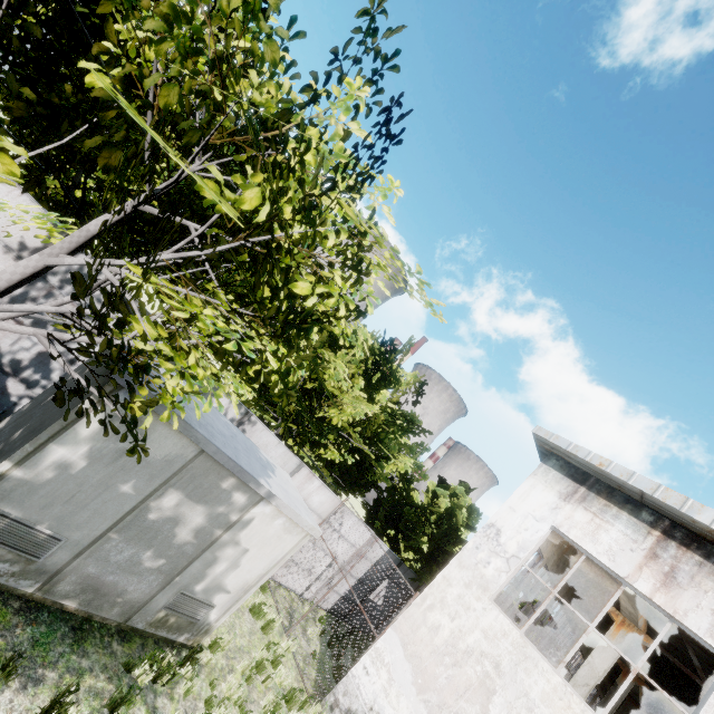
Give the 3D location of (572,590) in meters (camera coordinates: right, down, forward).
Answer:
(10.02, 10.85, 16.58)

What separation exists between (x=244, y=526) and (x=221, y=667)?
3656 millimetres

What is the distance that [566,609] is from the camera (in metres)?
17.1

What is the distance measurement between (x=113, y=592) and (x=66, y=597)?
651 mm

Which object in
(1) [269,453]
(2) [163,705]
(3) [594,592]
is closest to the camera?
(2) [163,705]

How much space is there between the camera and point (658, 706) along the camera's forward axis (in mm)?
24906

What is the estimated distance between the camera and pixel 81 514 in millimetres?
5457

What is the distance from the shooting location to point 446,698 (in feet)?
27.4

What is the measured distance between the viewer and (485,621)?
29.6 ft

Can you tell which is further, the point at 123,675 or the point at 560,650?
the point at 560,650

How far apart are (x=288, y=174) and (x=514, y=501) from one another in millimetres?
11150

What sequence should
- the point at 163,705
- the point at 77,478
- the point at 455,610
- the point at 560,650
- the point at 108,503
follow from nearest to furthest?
the point at 77,478 < the point at 108,503 < the point at 163,705 < the point at 455,610 < the point at 560,650

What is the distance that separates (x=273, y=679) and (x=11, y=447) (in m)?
7.98

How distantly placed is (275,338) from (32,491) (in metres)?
4.55

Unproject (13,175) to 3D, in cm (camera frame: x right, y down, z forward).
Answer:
(-347, -183, 361)

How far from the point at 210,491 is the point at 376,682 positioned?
725cm

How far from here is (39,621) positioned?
5.38 m

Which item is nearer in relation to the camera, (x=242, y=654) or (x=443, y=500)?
(x=242, y=654)

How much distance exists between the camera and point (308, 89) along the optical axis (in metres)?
2.89

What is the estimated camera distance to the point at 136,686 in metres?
5.59

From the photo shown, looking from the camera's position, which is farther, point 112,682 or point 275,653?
point 275,653

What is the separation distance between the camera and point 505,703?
25.8 ft

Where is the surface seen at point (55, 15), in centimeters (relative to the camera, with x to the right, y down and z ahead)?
(-353, -400, 417)
